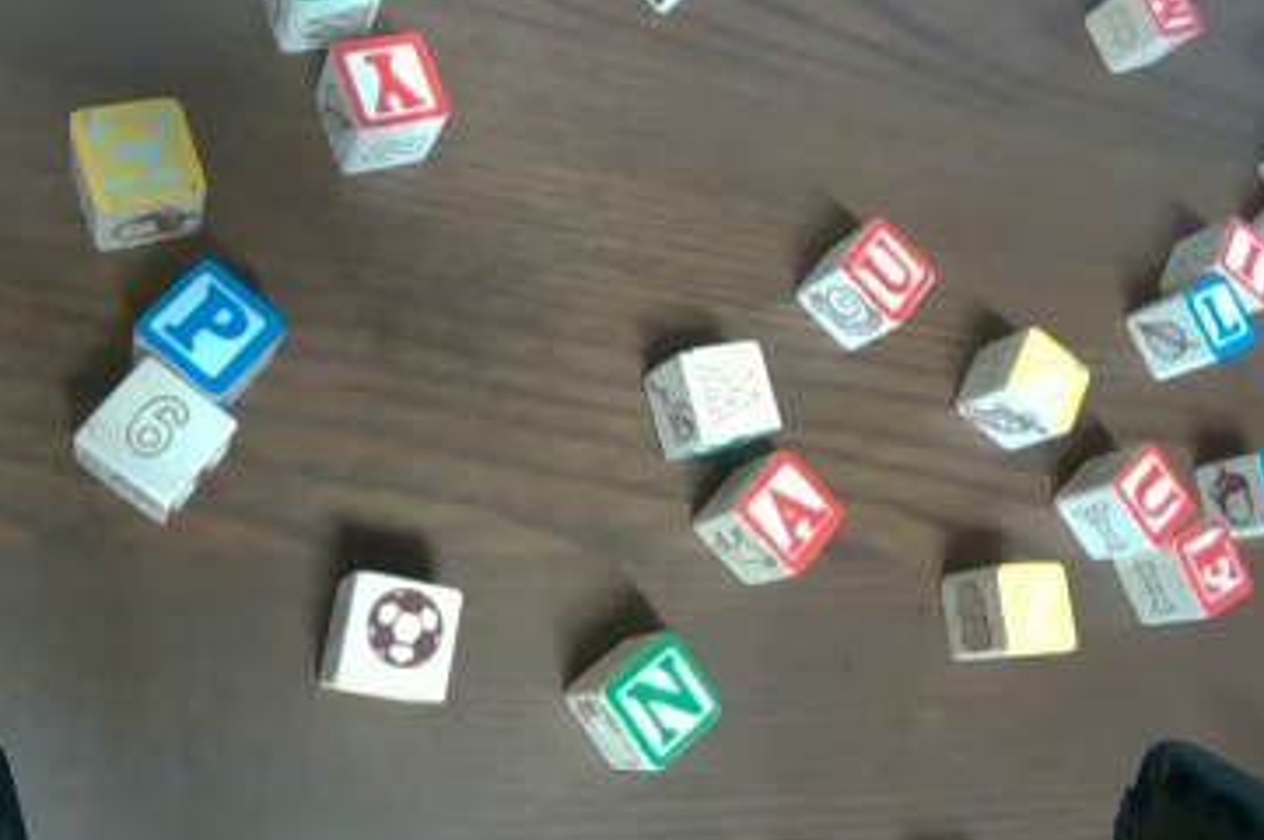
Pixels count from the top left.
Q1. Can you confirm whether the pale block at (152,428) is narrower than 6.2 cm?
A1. Yes.

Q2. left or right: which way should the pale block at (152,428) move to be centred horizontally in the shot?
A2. Right.

